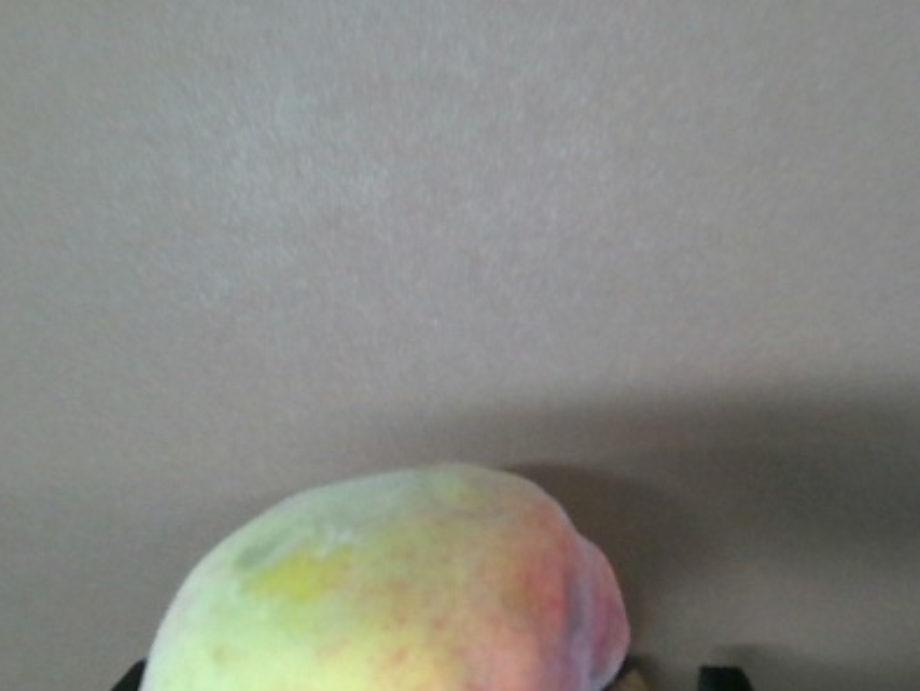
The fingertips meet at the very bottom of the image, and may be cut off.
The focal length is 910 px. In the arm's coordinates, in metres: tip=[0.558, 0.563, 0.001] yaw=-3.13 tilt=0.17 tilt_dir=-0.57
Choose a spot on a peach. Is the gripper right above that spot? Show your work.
Peach: pixel (379, 661)
Going straight down, the gripper lands at: (448, 689)
Error right in the image ≈ 0.005 m, ignoring height (the point only appears left of the landing spot because of the viewpoint)
Error up in the image ≈ 0.027 m
Image right, in the arm's axes = (cos(yaw), sin(yaw)) = (cos(-3.13), sin(-3.13)) = (-1.000, -0.012)
Image up, in the arm's axes = (-sin(yaw), cos(yaw)) = (0.012, -1.000)
Move = error right * image right + error up * image up = 0.005 * (-1.000, -0.012) + 0.027 * (0.012, -1.000) = (-0.005, -0.027) m
Target = tip + move = (0.558, 0.563) + (-0.005, -0.027) = (0.553, 0.536) m
Distance to move = sqrt((-0.005)^2 + (-0.027)^2) = 0.027 m
Lined up (within 0.02 m)? 0.027 >= 0.02, so no
